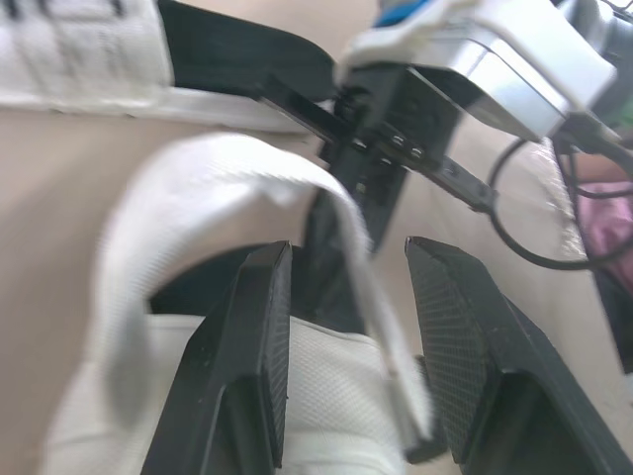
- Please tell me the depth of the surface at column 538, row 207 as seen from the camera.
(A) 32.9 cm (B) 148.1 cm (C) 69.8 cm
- A
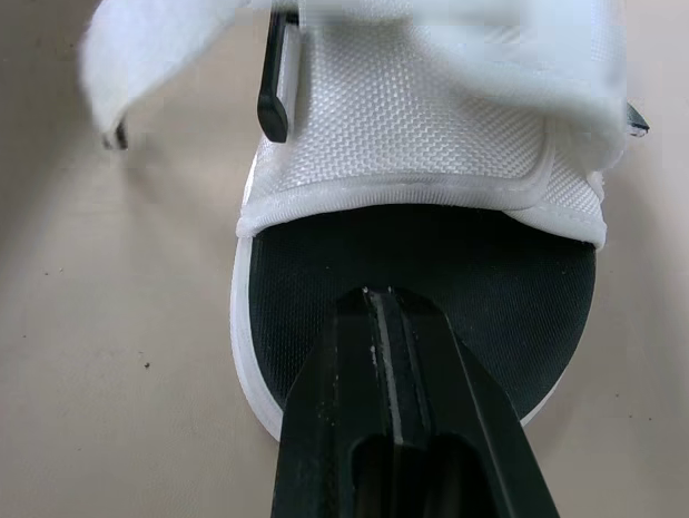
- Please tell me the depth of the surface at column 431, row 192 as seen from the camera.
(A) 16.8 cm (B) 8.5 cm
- B
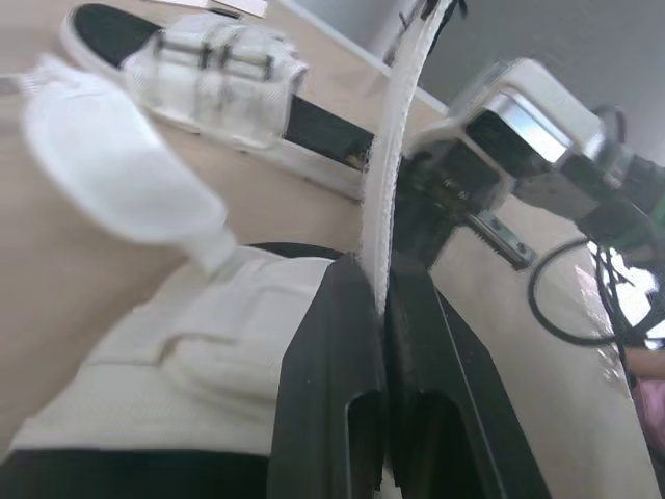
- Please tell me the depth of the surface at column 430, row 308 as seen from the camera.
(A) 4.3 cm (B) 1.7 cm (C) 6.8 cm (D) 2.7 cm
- C
